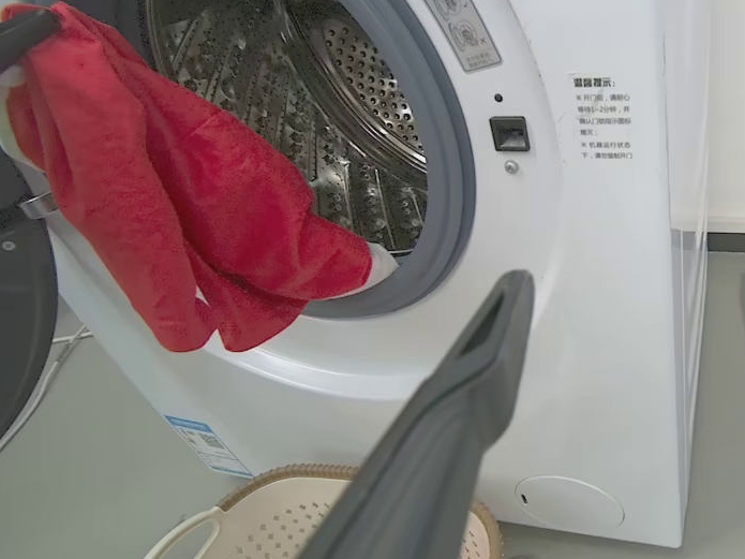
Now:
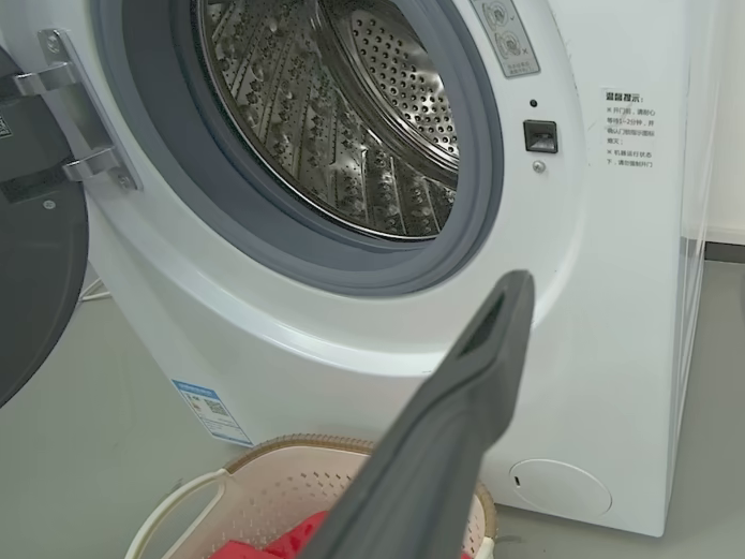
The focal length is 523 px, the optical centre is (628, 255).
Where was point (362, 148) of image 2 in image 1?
[345, 162]
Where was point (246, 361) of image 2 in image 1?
[234, 392]
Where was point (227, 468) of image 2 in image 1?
[221, 505]
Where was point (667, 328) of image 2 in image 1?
[665, 332]
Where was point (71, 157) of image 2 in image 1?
[29, 194]
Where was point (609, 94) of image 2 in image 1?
[577, 81]
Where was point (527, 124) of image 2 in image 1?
[494, 122]
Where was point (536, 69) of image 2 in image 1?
[497, 59]
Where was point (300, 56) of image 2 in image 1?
[273, 71]
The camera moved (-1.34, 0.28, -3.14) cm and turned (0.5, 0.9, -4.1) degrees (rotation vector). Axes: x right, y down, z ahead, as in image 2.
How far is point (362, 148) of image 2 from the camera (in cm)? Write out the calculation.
Match in image 1: (345, 162)
Lens distortion: small
With the camera's turn undone = (345, 162) rotated by (-0.5, -0.9, 4.1) degrees = (342, 146)
Parallax in x = 342 - 362 = -20 px
Pixels from centre = 342 - 628 = -286 px
Depth = (focal length × move right - pixels from centre × move ahead) / parallax = (523 × (-1.34) - (-286) × (-3.14)) / (-20) = (-700.82 - 898.04) / (-20) = -1598.86 / (-20) = 79.9 cm
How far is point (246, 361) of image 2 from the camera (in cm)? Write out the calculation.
Match in image 1: (234, 392)
Lens distortion: too large to triangulate
Depth ≈ 55.3 cm
